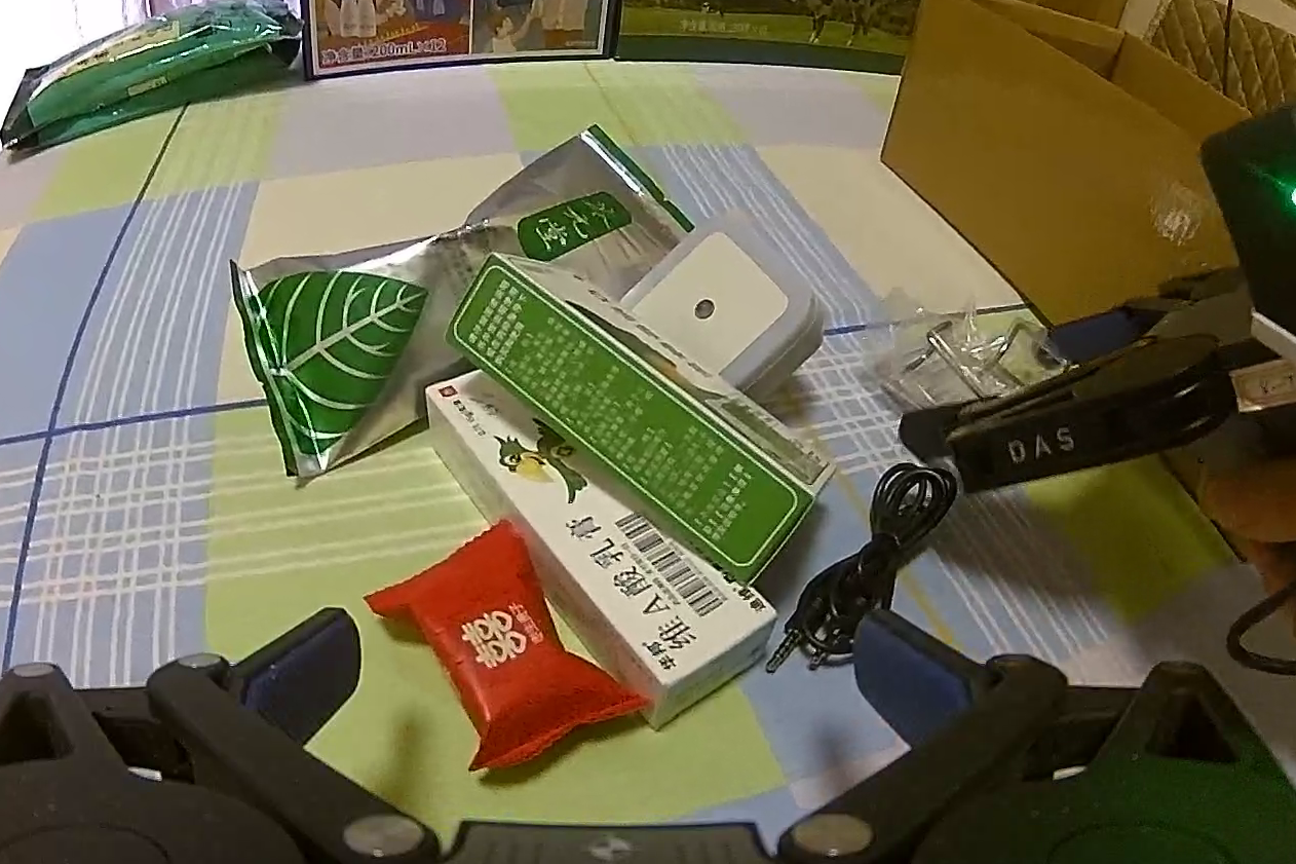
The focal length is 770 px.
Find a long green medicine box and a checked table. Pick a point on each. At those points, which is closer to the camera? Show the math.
Long green medicine box: at (632, 432), depth: about 20.4 cm
Checked table: at (134, 349), depth: about 27.0 cm
Comparison: 20.4 < 27.0
Answer: long green medicine box
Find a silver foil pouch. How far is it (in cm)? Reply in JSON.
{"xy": [339, 349], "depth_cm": 24.5}
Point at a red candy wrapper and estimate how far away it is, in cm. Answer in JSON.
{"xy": [513, 668], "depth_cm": 17.8}
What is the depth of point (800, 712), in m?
0.200
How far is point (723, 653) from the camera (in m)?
0.184
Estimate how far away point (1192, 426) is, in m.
0.159
